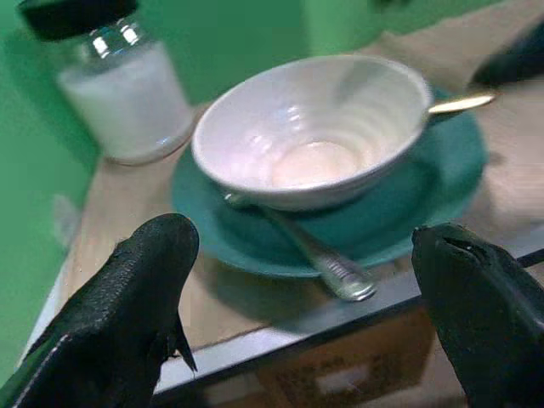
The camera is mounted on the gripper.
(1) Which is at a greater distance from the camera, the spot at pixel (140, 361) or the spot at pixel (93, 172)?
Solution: The spot at pixel (93, 172) is the farther one.
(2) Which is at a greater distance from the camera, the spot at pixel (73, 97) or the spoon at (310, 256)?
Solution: The spot at pixel (73, 97) is the farther one.
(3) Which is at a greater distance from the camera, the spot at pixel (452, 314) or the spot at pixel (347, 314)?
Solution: The spot at pixel (347, 314) is the farther one.
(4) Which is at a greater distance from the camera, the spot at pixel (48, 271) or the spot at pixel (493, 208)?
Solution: The spot at pixel (48, 271) is the farther one.
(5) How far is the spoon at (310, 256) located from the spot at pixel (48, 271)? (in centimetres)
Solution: They're about 20.5 cm apart.
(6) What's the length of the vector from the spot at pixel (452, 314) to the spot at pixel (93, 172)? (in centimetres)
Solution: 35.4 cm or so.
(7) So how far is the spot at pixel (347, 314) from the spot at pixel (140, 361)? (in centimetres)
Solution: About 15.0 cm apart.
